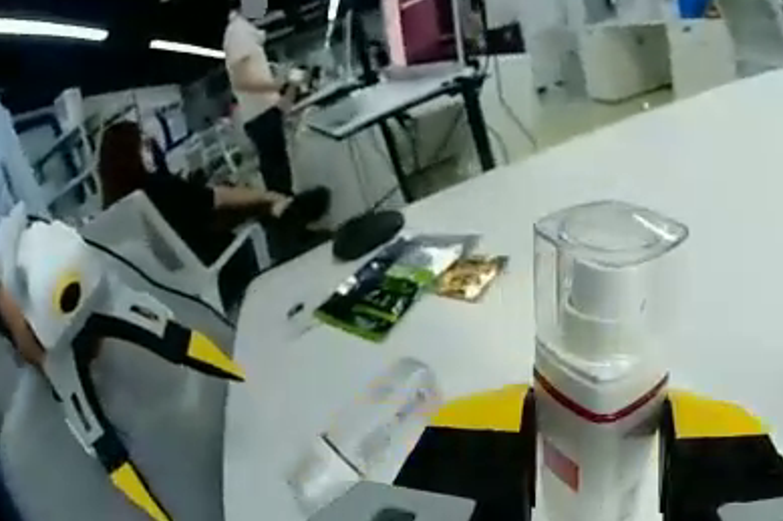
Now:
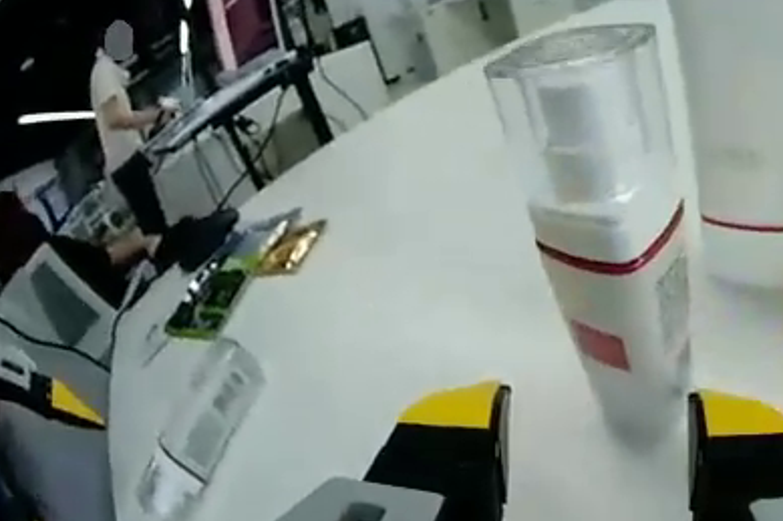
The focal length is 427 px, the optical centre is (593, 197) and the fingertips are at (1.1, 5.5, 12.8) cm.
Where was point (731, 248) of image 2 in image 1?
out of view
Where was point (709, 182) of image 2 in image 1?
out of view
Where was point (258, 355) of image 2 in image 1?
[439, 377]
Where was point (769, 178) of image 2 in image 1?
out of view
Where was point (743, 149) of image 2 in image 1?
out of view
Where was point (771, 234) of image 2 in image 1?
out of view
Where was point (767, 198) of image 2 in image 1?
out of view
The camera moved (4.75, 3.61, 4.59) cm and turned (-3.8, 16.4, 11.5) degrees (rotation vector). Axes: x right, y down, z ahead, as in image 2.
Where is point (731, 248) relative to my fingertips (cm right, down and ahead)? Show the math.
Match in image 1: out of view, so can't triangulate
Depth ≈ 16.4 cm
Right of the camera ≈ 5.5 cm
Down from the camera ≈ 2.1 cm
From the fingertips = (right, down, depth) - fingertips = (5.5, 2.1, 16.4) - (1.1, 5.5, 12.8) = (4.4, -3.4, 3.6) cm
Between the fingers? no
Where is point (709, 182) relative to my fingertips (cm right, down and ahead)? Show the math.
Match in image 1: out of view, so can't triangulate
Depth ≈ 15.3 cm
Right of the camera ≈ 4.3 cm
Down from the camera ≈ -0.6 cm
From the fingertips = (right, down, depth) - fingertips = (4.3, -0.6, 15.3) - (1.1, 5.5, 12.8) = (3.2, -6.1, 2.5) cm
Between the fingers? no
